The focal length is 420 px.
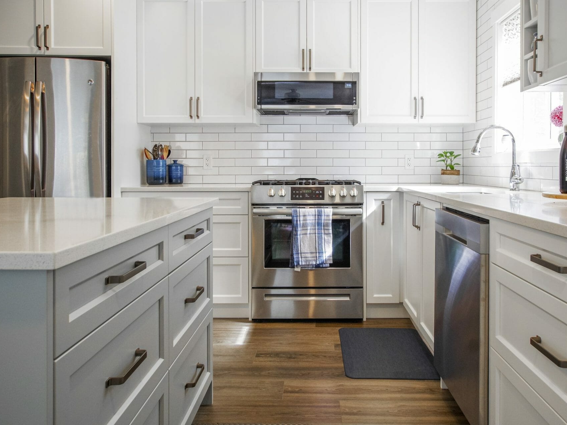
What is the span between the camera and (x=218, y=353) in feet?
8.22

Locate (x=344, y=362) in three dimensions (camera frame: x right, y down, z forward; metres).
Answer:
(0.34, 0.83, 2.34)

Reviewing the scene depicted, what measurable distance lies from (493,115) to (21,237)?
3.03 metres

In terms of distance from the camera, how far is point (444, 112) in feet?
10.7

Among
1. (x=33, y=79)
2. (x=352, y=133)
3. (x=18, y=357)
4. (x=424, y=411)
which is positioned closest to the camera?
(x=18, y=357)

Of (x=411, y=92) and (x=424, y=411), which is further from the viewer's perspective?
(x=411, y=92)

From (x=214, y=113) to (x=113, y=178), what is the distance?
0.90 m

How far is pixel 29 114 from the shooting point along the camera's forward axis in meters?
2.85

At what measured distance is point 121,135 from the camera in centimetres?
306

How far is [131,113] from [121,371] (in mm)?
2608

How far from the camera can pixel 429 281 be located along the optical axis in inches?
90.7

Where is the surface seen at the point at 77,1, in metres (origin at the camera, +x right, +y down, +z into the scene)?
(-1.43, -1.47, 2.98)

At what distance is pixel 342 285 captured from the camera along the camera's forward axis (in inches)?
120

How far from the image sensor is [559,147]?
226 centimetres

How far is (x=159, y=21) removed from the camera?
3.27 m

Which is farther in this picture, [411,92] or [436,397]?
[411,92]

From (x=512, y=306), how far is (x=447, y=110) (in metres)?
2.30

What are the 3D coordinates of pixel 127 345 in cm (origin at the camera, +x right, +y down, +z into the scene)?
(-37, 32, 102)

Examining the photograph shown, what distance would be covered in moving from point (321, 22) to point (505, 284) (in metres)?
2.51

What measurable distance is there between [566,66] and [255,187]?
6.40 ft

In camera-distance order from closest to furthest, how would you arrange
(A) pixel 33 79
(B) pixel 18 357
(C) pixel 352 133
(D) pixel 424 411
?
1. (B) pixel 18 357
2. (D) pixel 424 411
3. (A) pixel 33 79
4. (C) pixel 352 133

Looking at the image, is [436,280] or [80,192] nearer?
[436,280]

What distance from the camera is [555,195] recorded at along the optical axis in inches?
63.1
